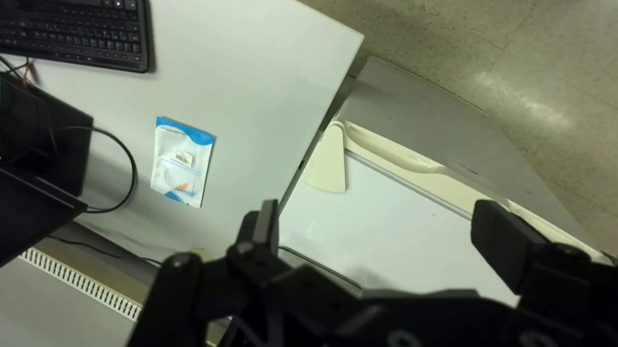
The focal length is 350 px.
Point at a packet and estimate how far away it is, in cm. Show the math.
Pixel: (181, 164)
Opposite edges: (153, 156), (208, 168)
Apparent size = √((208 - 153)² + (168 - 156)²) = 56 px
True size ≈ 12.2 cm
Depth = focal length × true size / apparent size = 350 × 12.2 / 56 = 76.2 cm
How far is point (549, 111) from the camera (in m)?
1.166
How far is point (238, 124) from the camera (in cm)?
65.8
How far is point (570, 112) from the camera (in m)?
1.153
